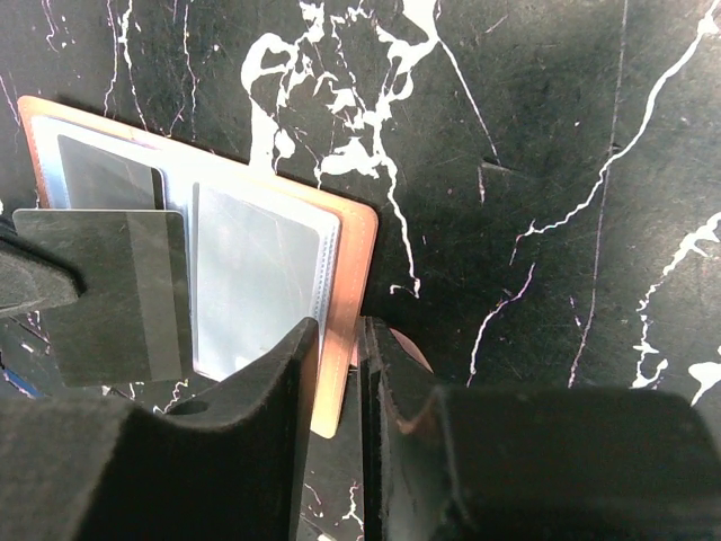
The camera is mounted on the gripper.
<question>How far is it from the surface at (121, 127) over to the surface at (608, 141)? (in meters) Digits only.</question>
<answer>0.16</answer>
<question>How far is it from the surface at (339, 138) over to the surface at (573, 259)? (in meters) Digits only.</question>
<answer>0.07</answer>
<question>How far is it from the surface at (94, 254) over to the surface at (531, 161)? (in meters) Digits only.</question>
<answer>0.15</answer>
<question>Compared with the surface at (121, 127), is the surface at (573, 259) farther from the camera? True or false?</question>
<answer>false</answer>
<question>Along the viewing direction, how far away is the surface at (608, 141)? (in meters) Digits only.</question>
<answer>0.10</answer>
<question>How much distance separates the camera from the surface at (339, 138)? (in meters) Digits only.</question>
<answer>0.13</answer>
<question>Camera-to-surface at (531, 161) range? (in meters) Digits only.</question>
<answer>0.11</answer>
